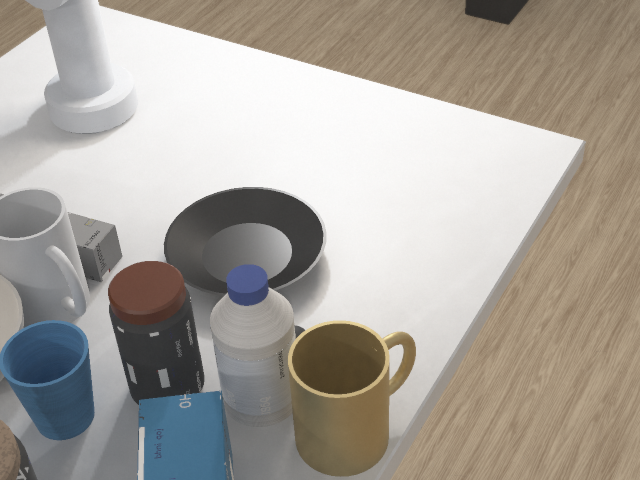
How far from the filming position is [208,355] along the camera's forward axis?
85.8cm

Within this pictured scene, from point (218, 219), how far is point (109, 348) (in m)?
0.18

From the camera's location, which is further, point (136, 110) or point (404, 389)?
point (136, 110)

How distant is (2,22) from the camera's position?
100.35 inches

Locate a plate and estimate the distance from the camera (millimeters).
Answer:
(245,237), 961 millimeters

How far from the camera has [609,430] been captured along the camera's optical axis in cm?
155.1

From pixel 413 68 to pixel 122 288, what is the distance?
1.66 meters

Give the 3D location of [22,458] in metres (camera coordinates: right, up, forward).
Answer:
(-0.197, -0.145, 0.668)

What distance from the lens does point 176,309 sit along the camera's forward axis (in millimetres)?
749

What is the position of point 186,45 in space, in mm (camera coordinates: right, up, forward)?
(-163, 237, 1229)

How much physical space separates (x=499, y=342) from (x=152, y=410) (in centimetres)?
106.4

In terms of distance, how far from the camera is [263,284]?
2.387ft

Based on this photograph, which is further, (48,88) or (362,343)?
(48,88)

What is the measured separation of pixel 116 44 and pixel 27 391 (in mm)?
607

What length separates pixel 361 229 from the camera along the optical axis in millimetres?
968

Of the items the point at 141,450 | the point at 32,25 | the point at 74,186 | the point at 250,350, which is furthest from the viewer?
the point at 32,25

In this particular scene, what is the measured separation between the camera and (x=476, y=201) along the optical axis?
0.99m

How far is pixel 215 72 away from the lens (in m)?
1.18
